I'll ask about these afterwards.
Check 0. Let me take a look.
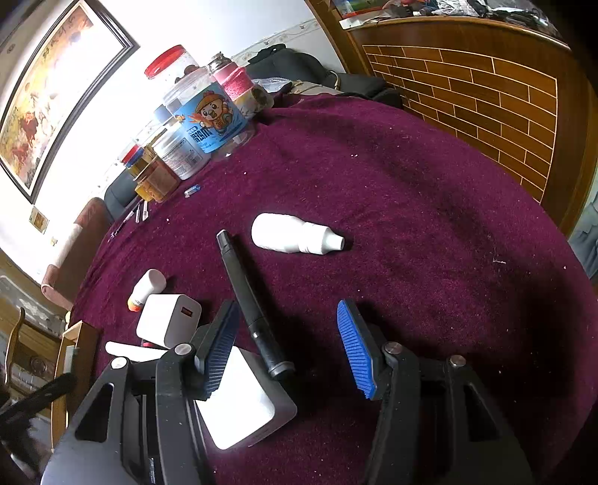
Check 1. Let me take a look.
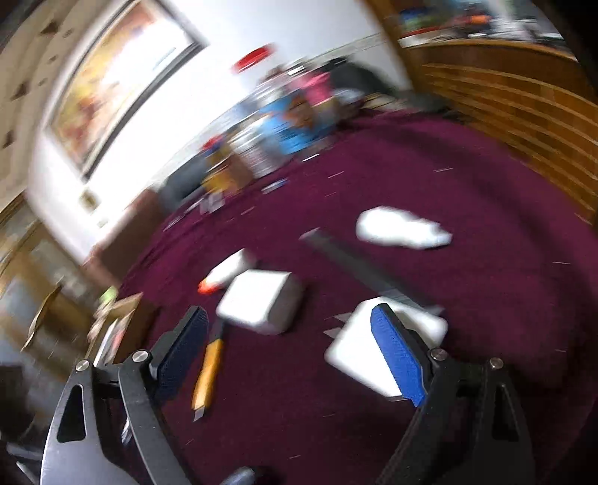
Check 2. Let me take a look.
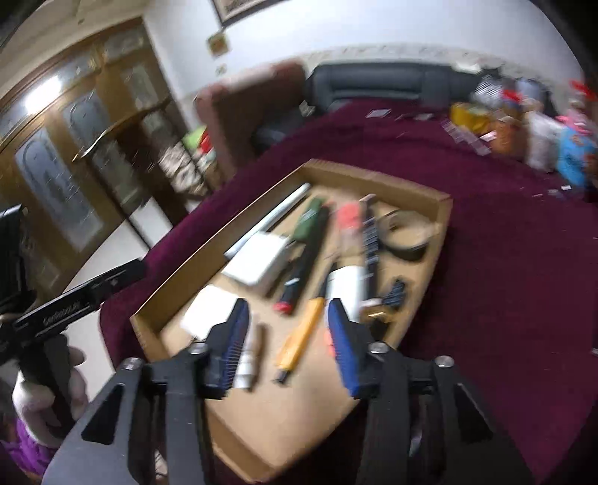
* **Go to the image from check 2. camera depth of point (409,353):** 14.5 cm
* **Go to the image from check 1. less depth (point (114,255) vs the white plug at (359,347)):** the white plug at (359,347)
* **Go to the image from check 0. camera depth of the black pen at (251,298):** 14.6 cm
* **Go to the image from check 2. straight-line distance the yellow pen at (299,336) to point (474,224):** 23.6 cm
